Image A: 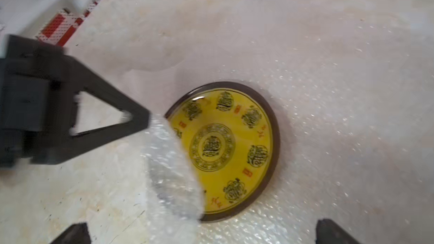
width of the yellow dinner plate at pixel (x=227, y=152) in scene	10 centimetres
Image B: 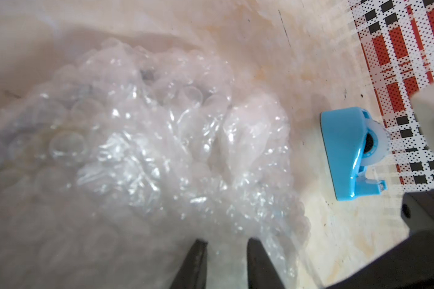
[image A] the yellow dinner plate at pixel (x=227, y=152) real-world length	15 centimetres
